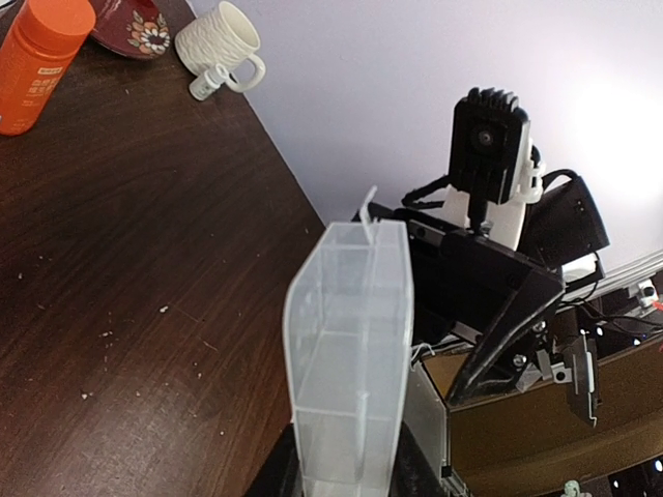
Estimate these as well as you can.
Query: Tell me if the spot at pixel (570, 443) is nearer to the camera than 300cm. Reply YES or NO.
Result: YES.
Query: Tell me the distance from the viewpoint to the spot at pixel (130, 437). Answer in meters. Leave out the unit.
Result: 0.193
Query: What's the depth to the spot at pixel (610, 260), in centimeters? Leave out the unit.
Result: 57.7
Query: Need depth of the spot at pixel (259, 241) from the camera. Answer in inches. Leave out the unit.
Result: 16.7
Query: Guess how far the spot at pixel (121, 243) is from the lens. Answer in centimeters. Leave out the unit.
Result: 24.8
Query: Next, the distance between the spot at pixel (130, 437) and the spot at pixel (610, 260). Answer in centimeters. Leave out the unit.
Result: 81.6
